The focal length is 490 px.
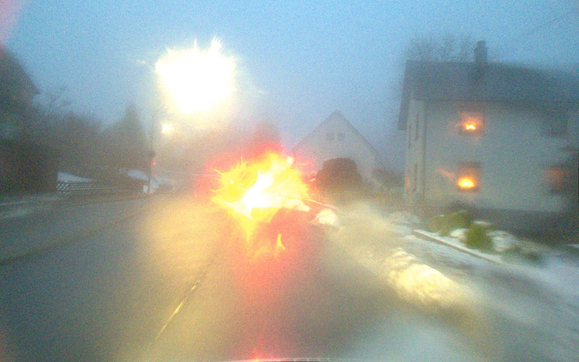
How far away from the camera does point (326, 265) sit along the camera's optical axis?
8864mm

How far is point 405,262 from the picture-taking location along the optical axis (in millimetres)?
7646

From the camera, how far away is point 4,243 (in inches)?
411

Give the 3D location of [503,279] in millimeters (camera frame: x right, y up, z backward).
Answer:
(3245, -1506, -7566)

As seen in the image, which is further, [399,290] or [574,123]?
[574,123]

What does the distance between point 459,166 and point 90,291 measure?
831 inches

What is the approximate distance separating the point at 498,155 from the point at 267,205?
1221 cm

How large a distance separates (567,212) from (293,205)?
13.1m

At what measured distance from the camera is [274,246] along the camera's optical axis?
1120cm

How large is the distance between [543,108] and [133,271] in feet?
74.0

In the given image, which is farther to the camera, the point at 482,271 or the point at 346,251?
the point at 346,251

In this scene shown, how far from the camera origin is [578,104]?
78.2ft

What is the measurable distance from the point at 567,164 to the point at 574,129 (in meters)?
1.90

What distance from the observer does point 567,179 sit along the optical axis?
22.9 meters

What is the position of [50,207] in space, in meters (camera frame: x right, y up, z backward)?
(-9.25, -1.07, -18.47)

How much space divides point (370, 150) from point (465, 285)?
5026 centimetres

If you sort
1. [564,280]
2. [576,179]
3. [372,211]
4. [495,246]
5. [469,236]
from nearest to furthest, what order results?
[564,280]
[495,246]
[469,236]
[372,211]
[576,179]

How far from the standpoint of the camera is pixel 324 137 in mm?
56329

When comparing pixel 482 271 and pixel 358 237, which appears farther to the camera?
pixel 358 237

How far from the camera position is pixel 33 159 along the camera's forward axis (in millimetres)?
23128

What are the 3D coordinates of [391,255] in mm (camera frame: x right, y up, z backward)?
(1676, -1284, -8410)

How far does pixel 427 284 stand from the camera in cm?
630

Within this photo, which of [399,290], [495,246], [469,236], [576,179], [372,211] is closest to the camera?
[399,290]
